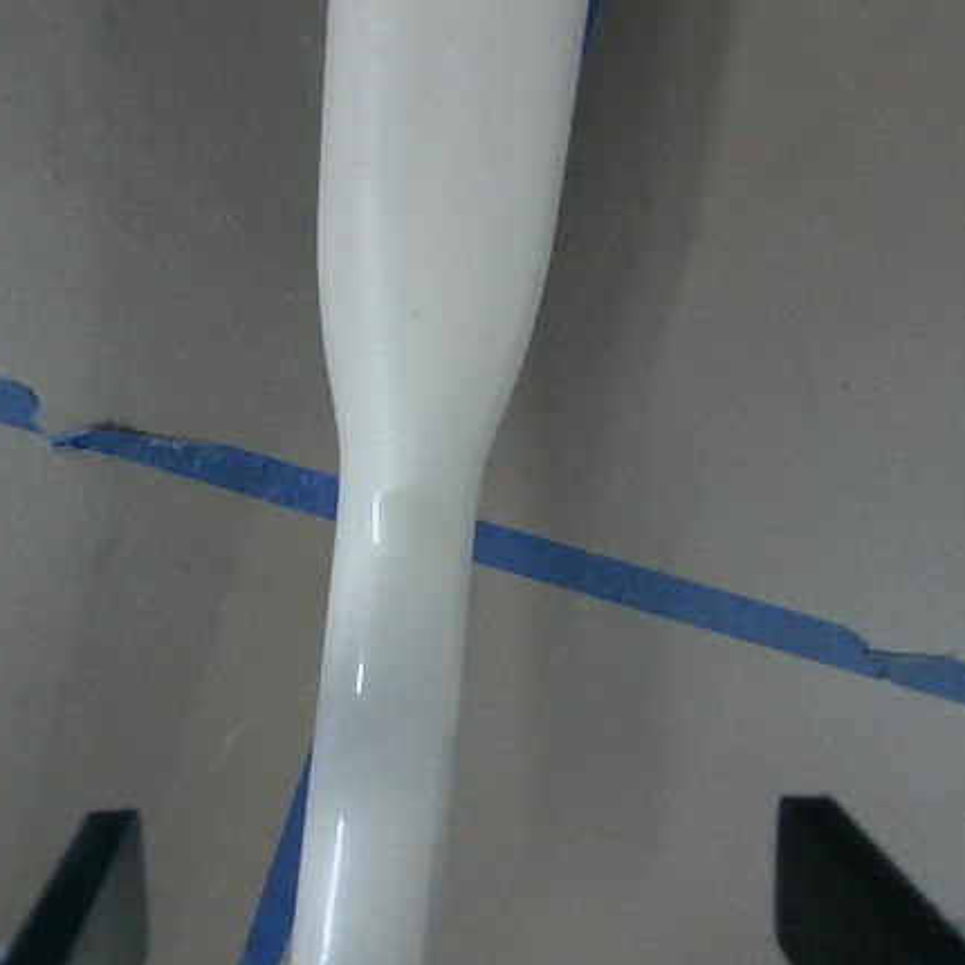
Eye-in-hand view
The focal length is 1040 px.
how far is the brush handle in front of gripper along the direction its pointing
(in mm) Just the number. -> 6
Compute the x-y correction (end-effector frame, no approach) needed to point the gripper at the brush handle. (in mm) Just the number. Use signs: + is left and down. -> 0, -124
